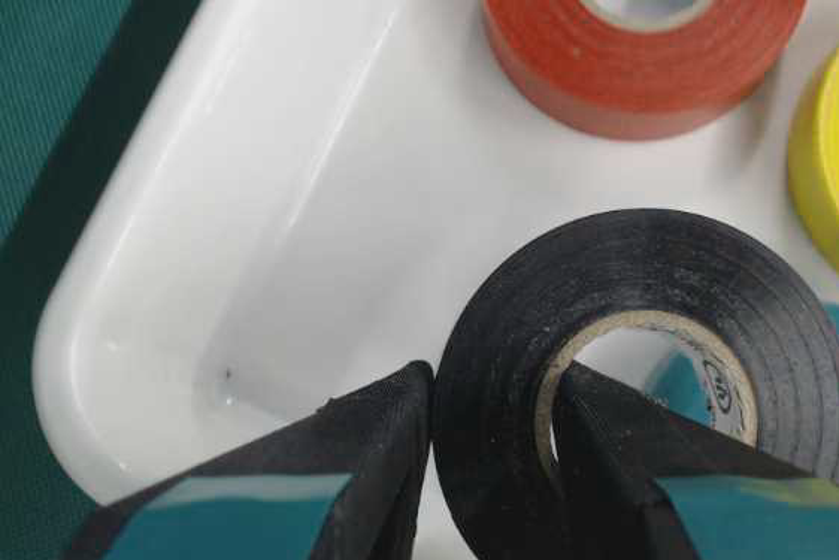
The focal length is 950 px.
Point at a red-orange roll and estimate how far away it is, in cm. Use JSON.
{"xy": [615, 81], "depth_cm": 20.6}
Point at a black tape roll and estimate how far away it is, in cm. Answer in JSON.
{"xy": [681, 265], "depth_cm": 14.3}
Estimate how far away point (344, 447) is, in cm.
11.7
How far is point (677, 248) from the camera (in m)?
0.143
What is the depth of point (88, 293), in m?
0.171
